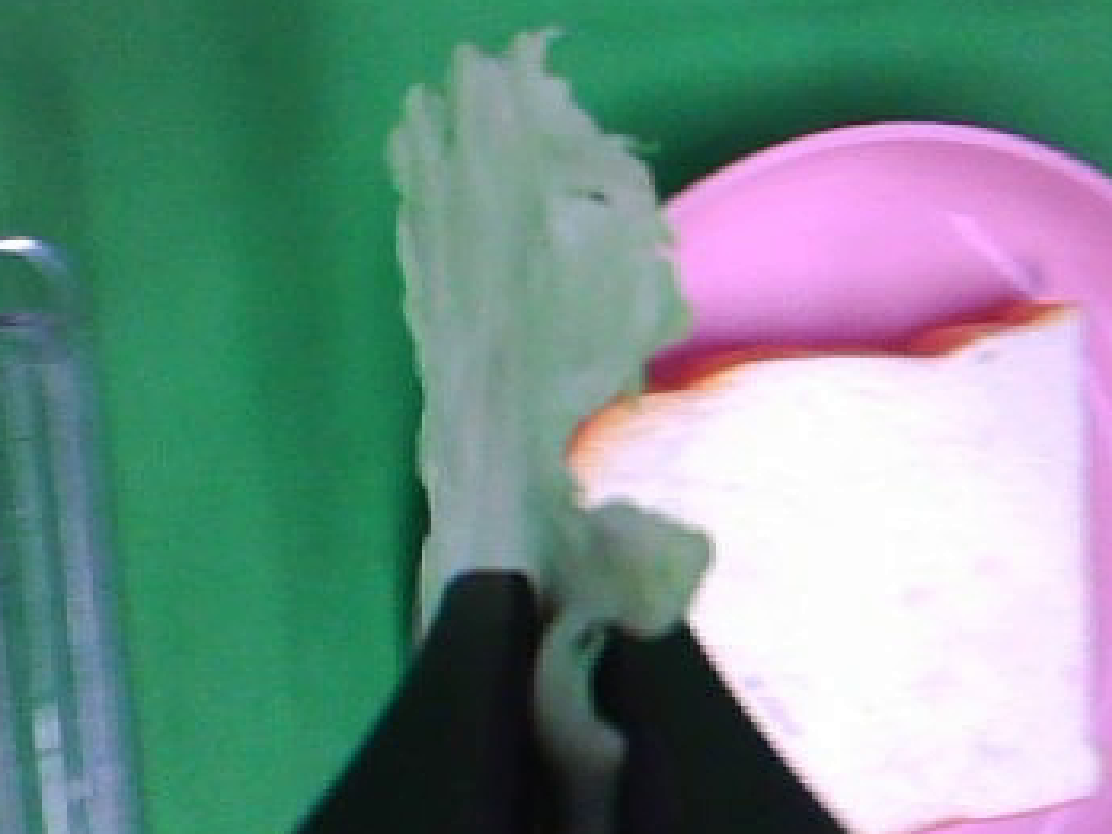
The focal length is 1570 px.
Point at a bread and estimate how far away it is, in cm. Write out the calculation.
Pixel: (889, 611)
Opposite edges: (820, 355), (902, 831)
Size in the image = √((902 − 820)² + (831 − 355)²) = 483 px
True size ≈ 10.1 cm
Distance = focal length × true size ÷ size in the image = 1570 × 10.1 ÷ 483 = 32.8 cm
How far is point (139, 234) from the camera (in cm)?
29.4
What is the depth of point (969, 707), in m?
0.34
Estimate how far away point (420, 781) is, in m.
0.09
